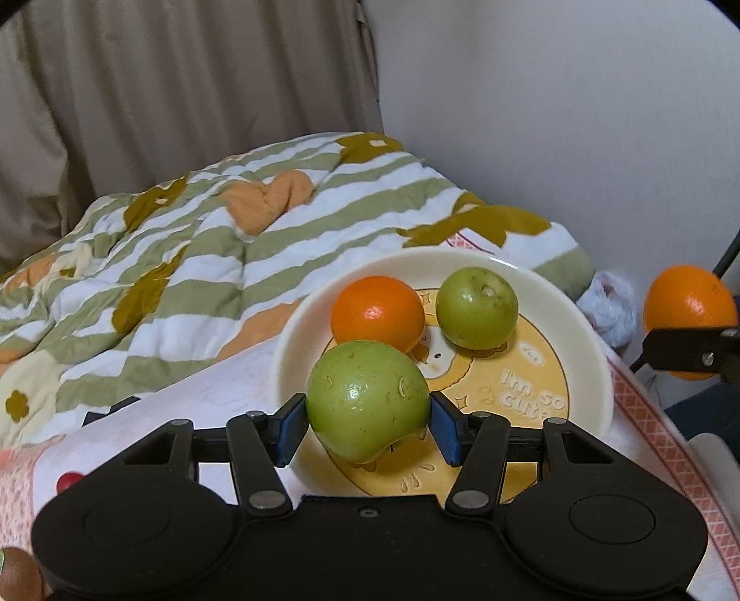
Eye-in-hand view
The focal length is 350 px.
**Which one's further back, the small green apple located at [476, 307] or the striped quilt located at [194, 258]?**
The striped quilt.

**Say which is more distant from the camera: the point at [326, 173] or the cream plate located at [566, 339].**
The point at [326, 173].

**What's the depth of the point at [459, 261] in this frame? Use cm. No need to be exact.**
25 cm.

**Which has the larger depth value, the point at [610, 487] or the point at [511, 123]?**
The point at [511, 123].

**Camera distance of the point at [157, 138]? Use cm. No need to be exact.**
92 cm.

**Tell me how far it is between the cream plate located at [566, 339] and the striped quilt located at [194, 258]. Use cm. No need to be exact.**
58 cm.

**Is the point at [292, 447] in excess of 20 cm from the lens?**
No.

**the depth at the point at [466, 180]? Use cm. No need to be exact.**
90 cm.

